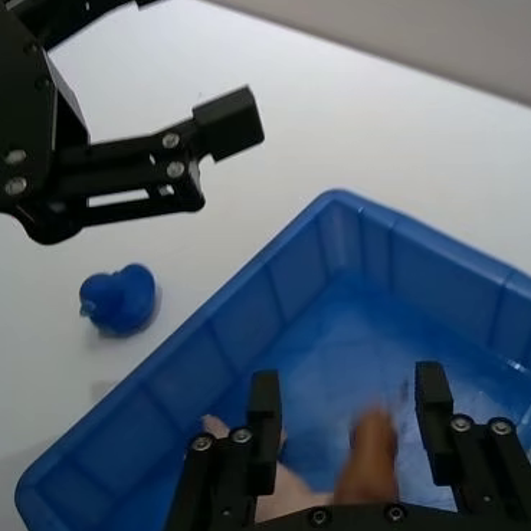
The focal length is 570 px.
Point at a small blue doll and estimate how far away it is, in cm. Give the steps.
Position in the image: (120, 301)
Opposite edges: (81, 314), (157, 292)
Span in the image = sqrt((157 - 81)^2 + (314 - 292)^2) = 79 px
True span ≈ 5.2 cm
Depth = focal length * true span / span in the image = 570 * 5.2 / 79 = 37.5 cm
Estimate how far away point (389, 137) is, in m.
0.503
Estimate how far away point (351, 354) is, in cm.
36.2
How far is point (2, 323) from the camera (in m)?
0.414
